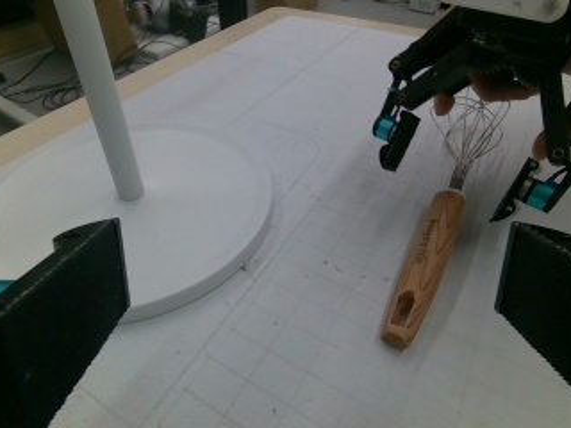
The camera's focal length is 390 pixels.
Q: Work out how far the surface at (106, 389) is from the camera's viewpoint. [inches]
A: Its depth is about 7.4 inches.
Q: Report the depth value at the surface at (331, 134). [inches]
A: Maybe 14.7 inches.
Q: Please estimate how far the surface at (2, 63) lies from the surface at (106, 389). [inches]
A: 101.5 inches
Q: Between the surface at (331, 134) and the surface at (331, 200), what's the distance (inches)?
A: Approximately 3.9 inches.
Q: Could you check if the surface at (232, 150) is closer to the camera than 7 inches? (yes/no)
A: no
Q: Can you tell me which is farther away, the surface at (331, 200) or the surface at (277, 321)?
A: The surface at (331, 200).
